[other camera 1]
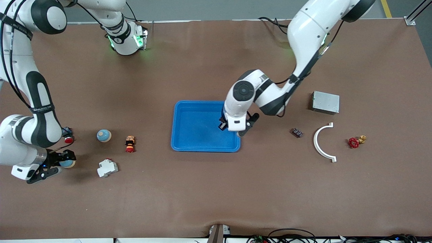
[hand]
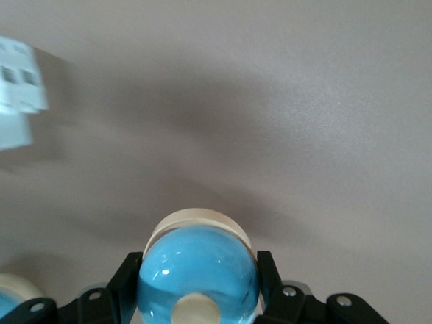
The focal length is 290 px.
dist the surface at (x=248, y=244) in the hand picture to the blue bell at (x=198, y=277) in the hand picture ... 1.4 inches
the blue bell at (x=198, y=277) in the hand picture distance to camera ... 5.0 inches
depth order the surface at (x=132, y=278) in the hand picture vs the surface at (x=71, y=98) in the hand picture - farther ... the surface at (x=71, y=98) in the hand picture
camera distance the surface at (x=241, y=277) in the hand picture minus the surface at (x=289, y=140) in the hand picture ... -2.0 inches
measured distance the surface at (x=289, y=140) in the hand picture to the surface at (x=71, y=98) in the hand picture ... 5.7 inches
